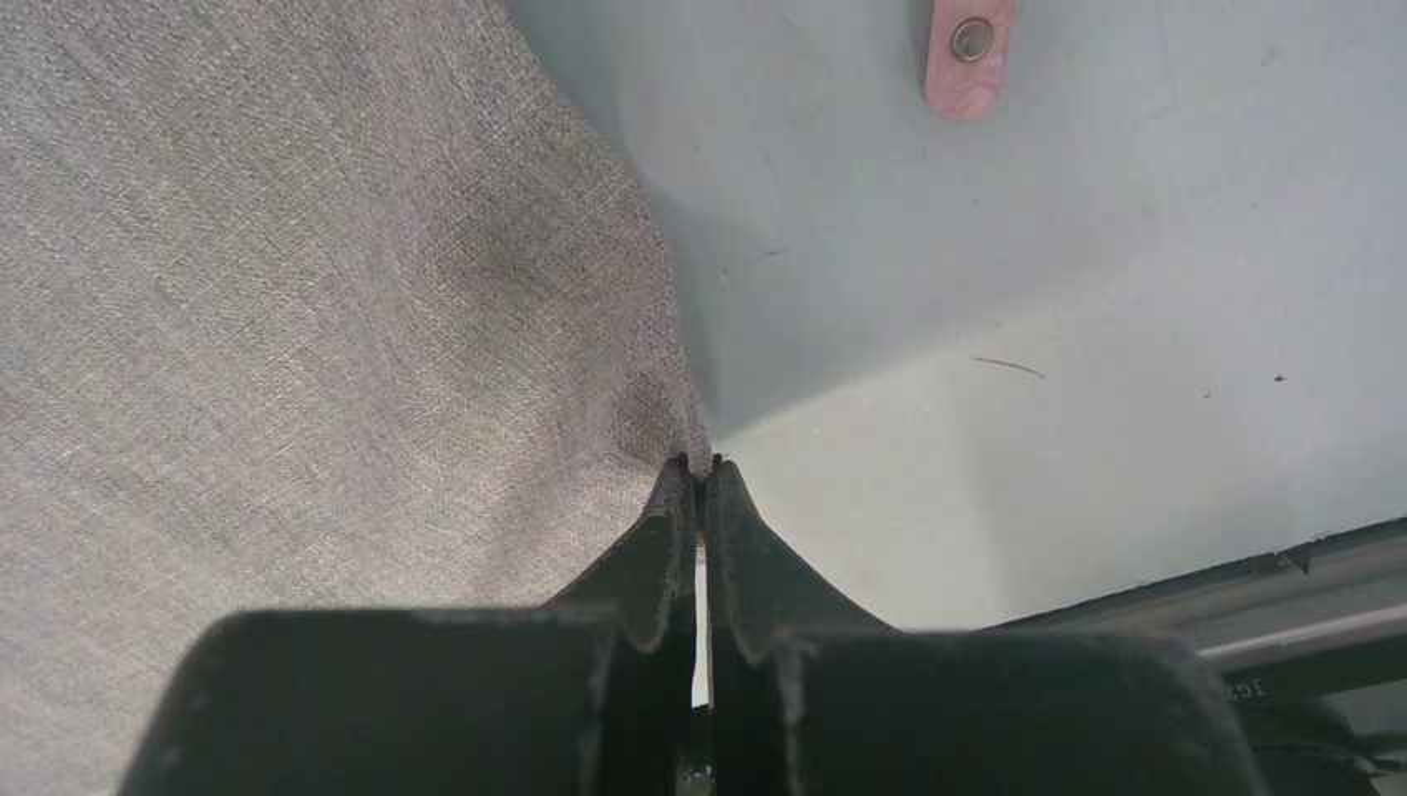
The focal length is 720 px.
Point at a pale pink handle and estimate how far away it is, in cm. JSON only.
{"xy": [959, 83], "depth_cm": 11.3}
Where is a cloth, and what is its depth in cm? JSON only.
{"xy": [349, 393], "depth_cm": 15.6}
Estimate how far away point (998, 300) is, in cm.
13.7
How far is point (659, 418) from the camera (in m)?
0.15
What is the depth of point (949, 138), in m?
0.12
